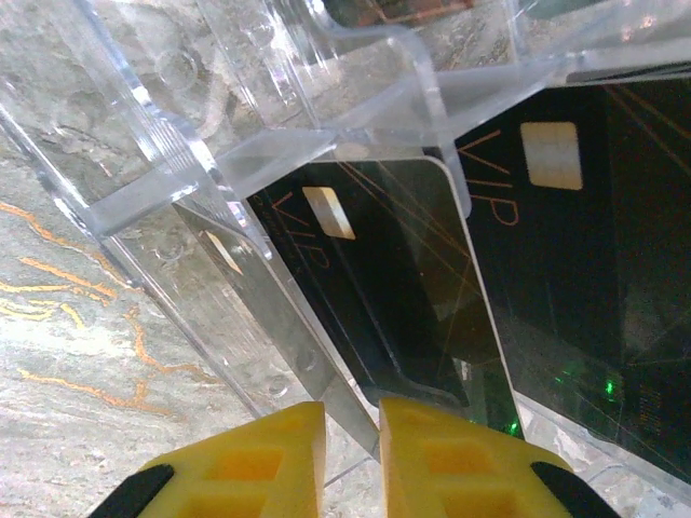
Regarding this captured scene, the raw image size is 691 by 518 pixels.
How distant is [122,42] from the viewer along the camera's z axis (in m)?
0.093

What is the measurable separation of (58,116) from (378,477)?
0.180 m

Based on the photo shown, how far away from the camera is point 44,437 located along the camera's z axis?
4.65 inches

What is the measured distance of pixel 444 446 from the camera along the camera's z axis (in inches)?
2.83

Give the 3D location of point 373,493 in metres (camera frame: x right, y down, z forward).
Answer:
(0.012, 0.107, 0.192)

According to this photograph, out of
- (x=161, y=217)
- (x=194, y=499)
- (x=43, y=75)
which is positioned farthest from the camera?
(x=161, y=217)

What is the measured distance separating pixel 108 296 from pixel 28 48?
59 millimetres

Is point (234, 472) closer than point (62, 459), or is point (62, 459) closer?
point (234, 472)

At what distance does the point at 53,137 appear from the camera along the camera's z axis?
0.308ft

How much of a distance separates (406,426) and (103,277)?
85 mm

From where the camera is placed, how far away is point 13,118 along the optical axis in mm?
90

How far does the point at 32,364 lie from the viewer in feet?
0.360

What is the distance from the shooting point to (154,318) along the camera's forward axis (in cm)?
11.9

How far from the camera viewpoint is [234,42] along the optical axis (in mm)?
102

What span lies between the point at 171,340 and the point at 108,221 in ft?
0.128

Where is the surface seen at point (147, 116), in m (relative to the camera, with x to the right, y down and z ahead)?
(-0.048, -0.034, 0.100)

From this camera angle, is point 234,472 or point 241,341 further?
point 241,341

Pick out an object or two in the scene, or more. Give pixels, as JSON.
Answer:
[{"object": "clear acrylic rack", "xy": [271, 139]}, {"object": "thin black rectangular credit cards", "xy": [378, 291]}]
